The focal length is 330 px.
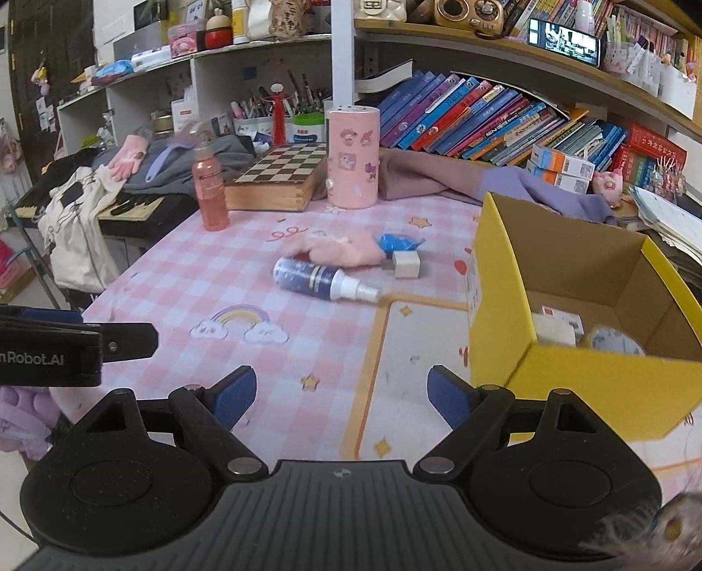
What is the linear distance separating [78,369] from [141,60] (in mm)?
1013

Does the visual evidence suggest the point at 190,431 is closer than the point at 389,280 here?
Yes

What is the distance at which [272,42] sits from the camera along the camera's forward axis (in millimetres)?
564

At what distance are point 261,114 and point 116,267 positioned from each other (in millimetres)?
535

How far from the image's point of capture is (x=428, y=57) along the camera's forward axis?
0.636 m

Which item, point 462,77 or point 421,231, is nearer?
point 421,231

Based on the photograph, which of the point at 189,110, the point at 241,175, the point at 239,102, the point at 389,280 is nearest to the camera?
the point at 389,280

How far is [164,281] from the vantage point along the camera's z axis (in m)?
0.381

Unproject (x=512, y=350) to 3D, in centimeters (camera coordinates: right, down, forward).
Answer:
(10.5, 3.5, 17.9)

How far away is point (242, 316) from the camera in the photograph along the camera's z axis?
1.093 ft

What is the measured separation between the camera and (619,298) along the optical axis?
32.2 centimetres

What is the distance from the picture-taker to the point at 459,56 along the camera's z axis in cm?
60.3

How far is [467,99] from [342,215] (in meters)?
0.393

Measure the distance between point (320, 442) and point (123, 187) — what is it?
2.199 ft

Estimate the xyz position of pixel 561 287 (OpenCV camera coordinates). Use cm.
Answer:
(27.9, -0.7, 34.5)

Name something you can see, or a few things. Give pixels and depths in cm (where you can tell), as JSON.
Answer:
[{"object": "small white plug", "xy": [405, 265], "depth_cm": 36.9}, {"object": "blue packet", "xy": [396, 242], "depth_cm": 39.1}, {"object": "pink glove", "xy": [338, 249], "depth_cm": 38.0}, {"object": "yellow cardboard box", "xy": [571, 383]}, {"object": "white charger", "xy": [553, 330], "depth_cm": 25.7}, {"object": "dark blue spray bottle", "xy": [316, 278], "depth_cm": 33.6}]

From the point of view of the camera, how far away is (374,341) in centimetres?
30.9

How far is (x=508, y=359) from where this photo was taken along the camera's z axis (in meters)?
0.184
